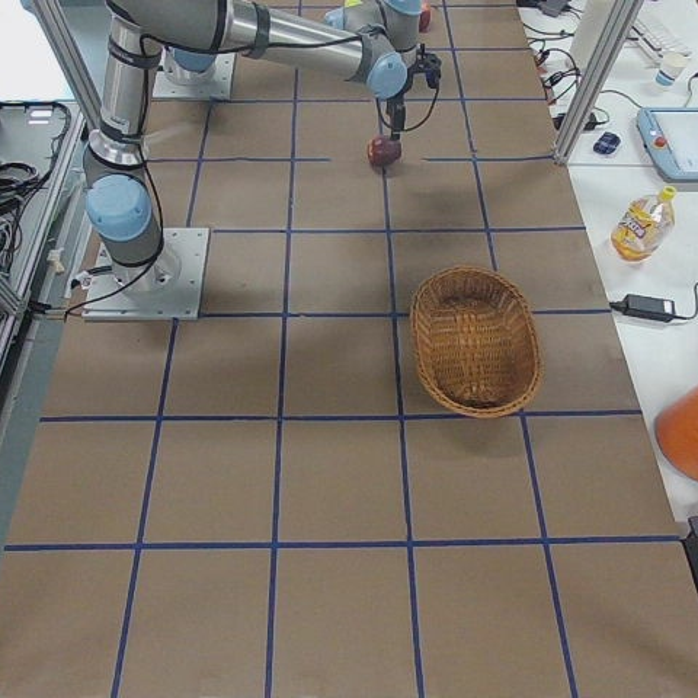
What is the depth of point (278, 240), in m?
1.283
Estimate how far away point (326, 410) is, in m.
1.067
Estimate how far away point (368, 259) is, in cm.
125.5
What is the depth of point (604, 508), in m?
0.973
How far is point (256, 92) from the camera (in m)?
1.563
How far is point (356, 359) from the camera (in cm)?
112.4
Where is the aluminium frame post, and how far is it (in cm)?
(618, 28), 110.1 cm
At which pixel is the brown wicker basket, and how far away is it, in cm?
(477, 341), 111.9 cm
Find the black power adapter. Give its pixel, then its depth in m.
(662, 310), 1.253 m
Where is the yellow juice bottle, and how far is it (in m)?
(640, 230), 1.273 m
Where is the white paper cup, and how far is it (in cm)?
(671, 64), 162.7 cm
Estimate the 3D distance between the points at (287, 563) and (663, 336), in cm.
97.3
